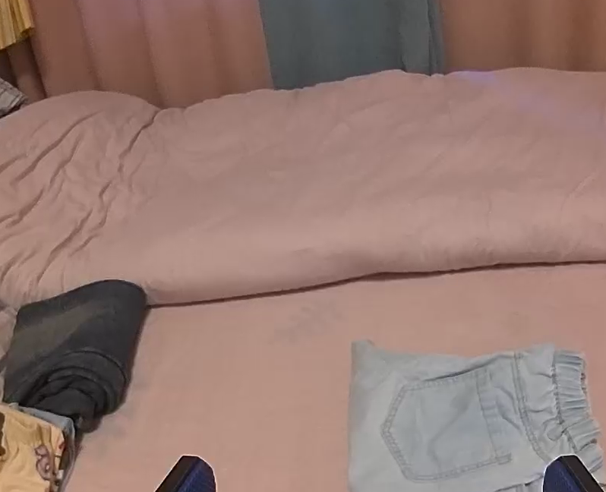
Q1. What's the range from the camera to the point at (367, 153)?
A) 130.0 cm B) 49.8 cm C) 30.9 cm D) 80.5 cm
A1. D

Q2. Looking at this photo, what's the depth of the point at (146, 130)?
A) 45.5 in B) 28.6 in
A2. A

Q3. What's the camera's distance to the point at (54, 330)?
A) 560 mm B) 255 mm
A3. A

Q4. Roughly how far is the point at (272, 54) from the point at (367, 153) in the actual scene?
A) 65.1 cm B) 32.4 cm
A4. A

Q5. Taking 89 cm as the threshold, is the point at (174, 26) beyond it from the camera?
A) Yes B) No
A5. A

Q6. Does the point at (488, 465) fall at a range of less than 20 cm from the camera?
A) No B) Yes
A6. A

